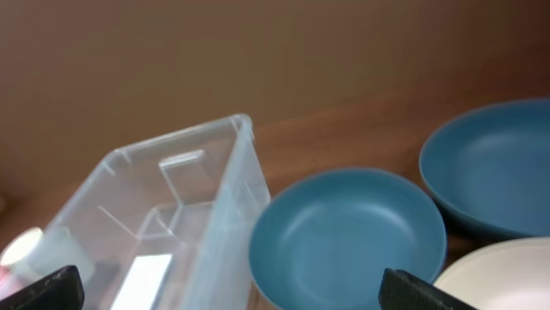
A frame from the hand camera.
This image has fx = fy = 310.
Input: How far is the blue bowl near (485, 157) from the end of the gripper fingers? I need it in millimeters. Format: JSON
Output: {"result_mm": 421}
